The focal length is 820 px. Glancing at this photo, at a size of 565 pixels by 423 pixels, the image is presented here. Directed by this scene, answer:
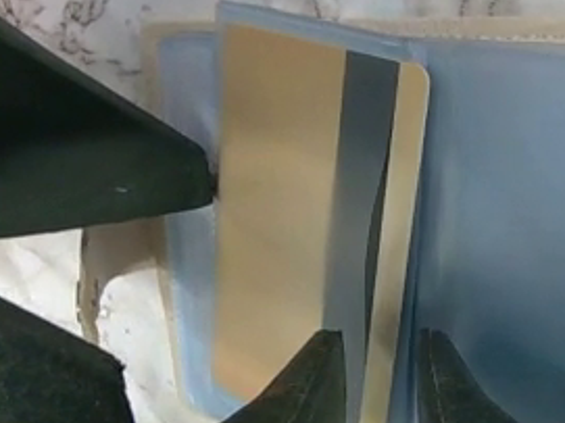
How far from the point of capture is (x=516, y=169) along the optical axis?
0.13m

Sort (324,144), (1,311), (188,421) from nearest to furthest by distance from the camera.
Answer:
(1,311) → (324,144) → (188,421)

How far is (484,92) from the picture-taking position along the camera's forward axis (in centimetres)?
12.9

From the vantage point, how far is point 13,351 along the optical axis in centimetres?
9.4

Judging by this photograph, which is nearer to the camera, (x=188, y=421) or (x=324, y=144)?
(x=324, y=144)

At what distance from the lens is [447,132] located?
0.14 metres

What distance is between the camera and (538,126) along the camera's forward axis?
12.1 cm

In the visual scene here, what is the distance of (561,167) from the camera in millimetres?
119

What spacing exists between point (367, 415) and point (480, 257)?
0.154ft

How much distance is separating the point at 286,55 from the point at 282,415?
82mm

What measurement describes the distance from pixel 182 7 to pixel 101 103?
0.117 ft

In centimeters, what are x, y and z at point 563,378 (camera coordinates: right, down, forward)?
(4.4, 2.6, 12.2)

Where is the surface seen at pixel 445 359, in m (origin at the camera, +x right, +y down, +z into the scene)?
(0.024, 0.022, 0.121)

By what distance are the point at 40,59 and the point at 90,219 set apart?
0.04 m

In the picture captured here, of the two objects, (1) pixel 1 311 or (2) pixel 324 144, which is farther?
(2) pixel 324 144

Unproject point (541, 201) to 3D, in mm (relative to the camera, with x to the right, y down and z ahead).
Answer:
(40, -2, 123)

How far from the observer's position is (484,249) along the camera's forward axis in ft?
0.44

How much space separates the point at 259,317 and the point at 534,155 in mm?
84

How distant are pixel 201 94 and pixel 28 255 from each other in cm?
12.6

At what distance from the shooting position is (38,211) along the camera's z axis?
0.19m

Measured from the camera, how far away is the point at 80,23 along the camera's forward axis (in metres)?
0.23

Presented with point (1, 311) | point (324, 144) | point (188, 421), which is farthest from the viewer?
point (188, 421)
